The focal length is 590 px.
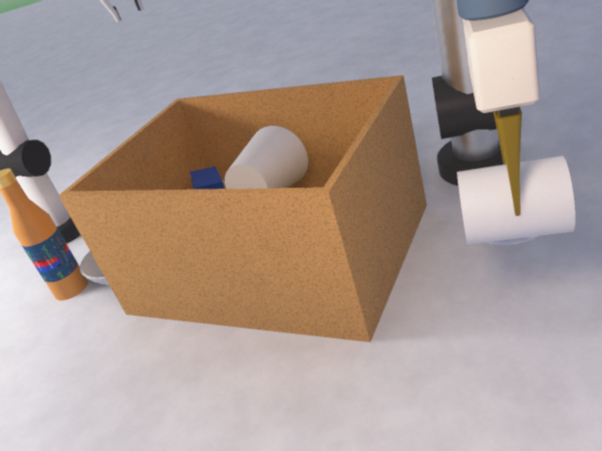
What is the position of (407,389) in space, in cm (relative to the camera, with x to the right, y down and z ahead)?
(11.8, 18.1, 65.7)

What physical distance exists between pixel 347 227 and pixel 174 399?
1.013ft

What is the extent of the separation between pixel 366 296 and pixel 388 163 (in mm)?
182

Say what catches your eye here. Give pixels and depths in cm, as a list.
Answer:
- mug (536,202): 52.4 cm
- bottle (41,241): 93.7 cm
- cup (269,161): 77.5 cm

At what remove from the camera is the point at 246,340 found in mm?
794

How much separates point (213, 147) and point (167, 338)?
1.169 ft

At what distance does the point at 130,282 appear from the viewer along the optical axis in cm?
85.8

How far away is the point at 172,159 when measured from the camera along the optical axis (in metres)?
0.992

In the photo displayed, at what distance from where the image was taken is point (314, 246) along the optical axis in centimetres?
67.0

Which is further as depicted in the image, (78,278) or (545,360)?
(78,278)

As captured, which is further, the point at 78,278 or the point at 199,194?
the point at 78,278

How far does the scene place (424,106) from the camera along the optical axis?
1252mm

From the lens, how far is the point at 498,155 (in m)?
0.945

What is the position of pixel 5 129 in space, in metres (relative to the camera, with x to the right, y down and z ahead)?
(-0.524, -0.171, 1.055)

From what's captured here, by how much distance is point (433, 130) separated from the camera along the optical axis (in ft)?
3.784

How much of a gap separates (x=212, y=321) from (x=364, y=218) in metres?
0.279

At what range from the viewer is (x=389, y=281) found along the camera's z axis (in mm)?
792

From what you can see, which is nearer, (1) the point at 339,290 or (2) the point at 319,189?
(2) the point at 319,189
